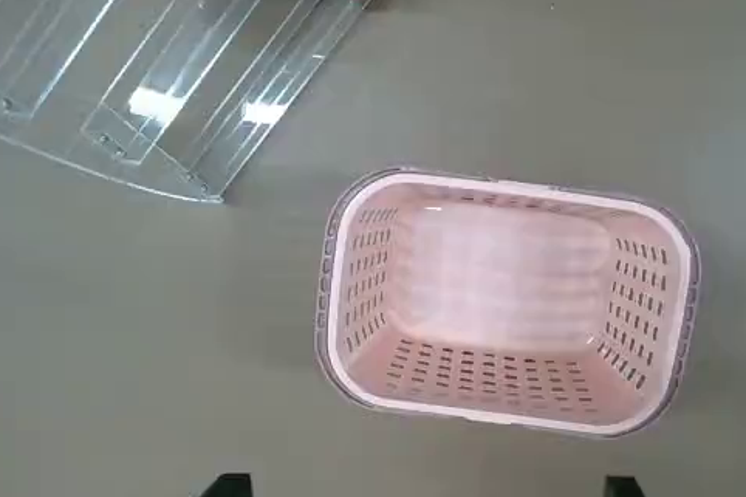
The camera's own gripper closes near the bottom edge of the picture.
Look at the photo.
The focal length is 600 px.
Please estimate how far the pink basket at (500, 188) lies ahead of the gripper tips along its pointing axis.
about 0.331 meters
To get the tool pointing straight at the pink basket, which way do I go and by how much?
right by 0.031 meters, up by 0.090 meters
